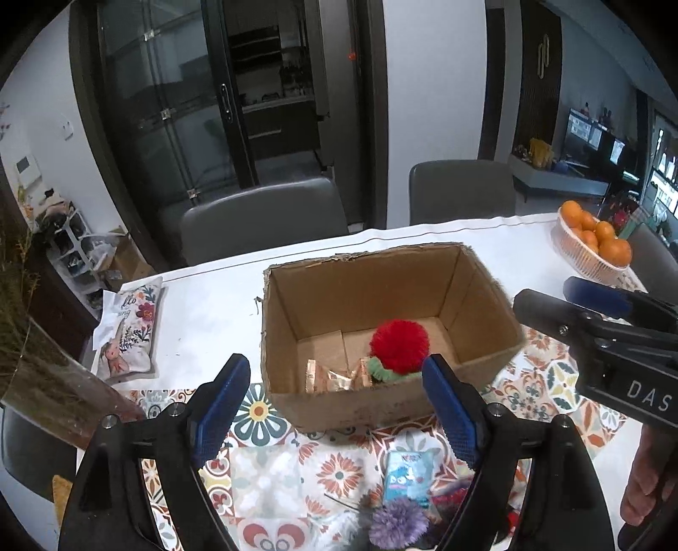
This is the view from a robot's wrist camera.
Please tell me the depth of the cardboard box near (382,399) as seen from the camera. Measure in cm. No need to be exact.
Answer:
20 centimetres.
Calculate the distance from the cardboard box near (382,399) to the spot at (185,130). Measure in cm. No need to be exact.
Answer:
146 centimetres.
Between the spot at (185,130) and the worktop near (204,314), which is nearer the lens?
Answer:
The worktop near (204,314).
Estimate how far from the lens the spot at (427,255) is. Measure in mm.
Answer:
289 millimetres.
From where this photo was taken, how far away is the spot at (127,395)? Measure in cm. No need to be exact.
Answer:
32 centimetres.
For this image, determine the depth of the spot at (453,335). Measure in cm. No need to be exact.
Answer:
34 centimetres.
